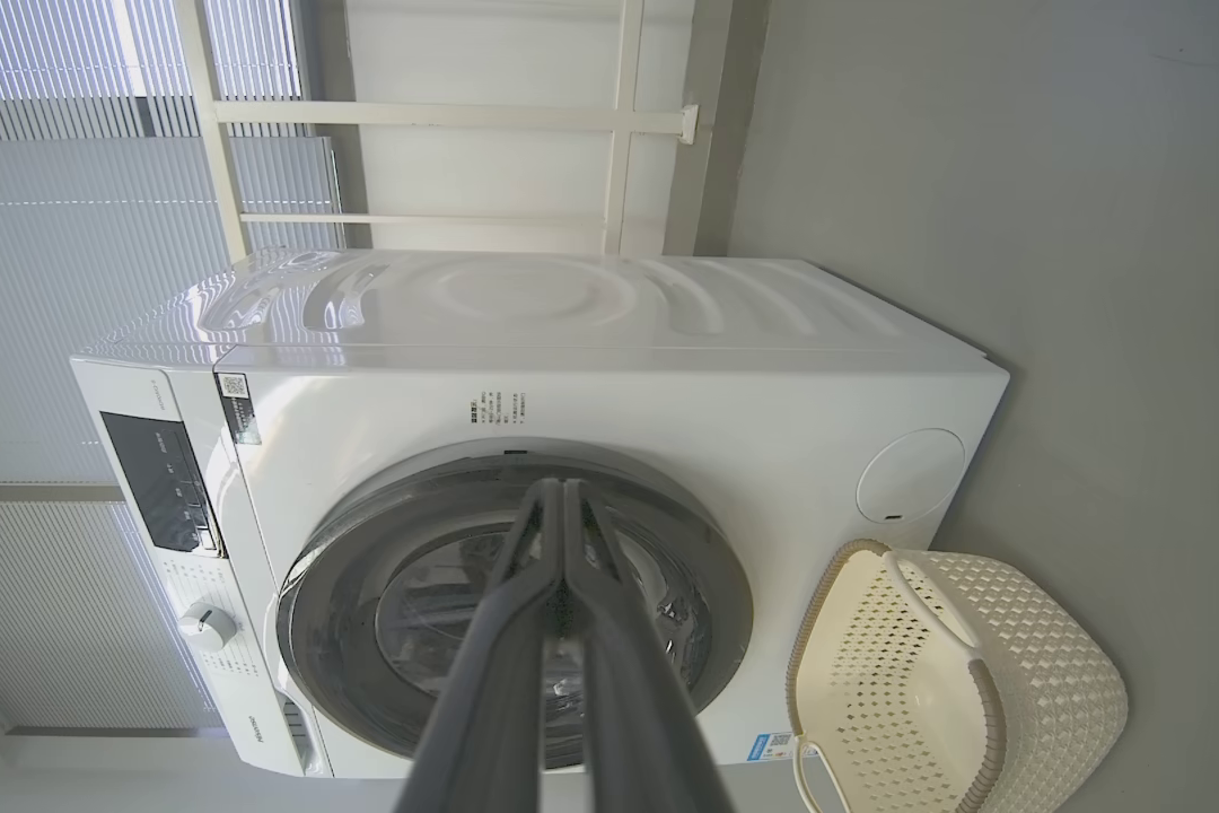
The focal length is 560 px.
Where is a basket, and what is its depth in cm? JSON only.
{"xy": [955, 687], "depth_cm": 56.7}
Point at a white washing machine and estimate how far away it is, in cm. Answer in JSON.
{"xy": [343, 399], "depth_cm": 42.8}
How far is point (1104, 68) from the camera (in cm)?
39.0
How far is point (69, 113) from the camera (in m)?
1.083
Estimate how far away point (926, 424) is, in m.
0.491
